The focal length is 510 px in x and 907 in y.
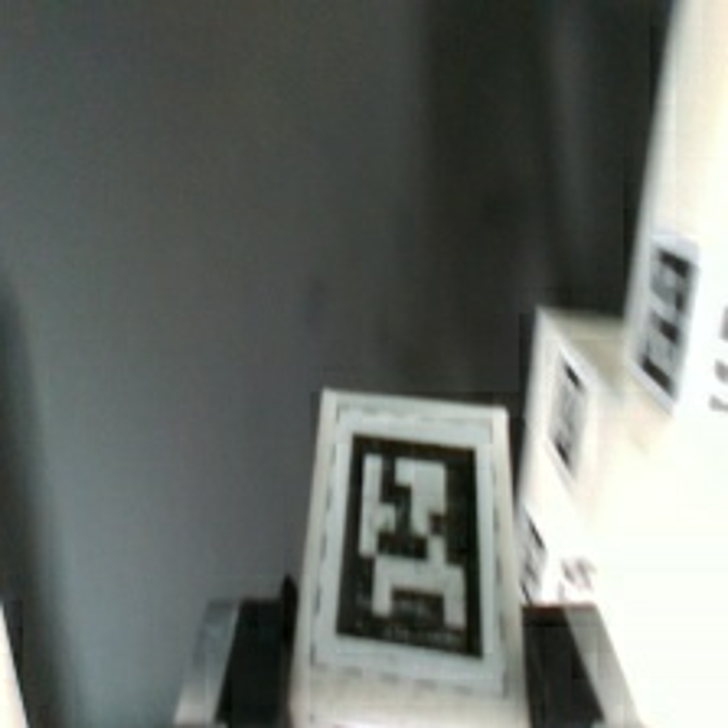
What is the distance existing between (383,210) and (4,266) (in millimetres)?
159

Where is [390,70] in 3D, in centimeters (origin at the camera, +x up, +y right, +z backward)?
(6.6, 1.0, -20.5)

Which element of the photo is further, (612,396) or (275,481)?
(275,481)

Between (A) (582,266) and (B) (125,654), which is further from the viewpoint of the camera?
(B) (125,654)

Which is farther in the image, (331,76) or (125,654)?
(125,654)

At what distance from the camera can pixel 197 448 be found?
0.228 m

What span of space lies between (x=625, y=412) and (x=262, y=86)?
15.1 cm

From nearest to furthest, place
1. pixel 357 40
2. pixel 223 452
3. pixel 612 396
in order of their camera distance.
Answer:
pixel 612 396 → pixel 357 40 → pixel 223 452

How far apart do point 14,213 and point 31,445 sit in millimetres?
57

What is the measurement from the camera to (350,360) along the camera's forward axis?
0.223m

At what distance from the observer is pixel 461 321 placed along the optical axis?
0.723 feet

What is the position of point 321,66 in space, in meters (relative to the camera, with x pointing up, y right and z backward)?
(0.067, -0.017, -0.205)

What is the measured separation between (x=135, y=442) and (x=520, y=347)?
0.556ft

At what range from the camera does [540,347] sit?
223 millimetres

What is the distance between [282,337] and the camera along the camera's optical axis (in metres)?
0.221

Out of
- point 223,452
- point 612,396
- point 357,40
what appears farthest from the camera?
point 223,452

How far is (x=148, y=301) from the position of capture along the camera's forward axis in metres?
0.219

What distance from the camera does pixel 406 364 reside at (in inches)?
8.79

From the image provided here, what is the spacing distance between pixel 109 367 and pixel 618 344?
0.211 m

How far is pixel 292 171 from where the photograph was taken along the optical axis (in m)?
0.211

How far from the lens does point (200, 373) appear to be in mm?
223

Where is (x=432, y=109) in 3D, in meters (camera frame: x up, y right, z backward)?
(0.058, 0.028, -0.208)

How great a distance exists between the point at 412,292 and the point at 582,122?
7.8 centimetres
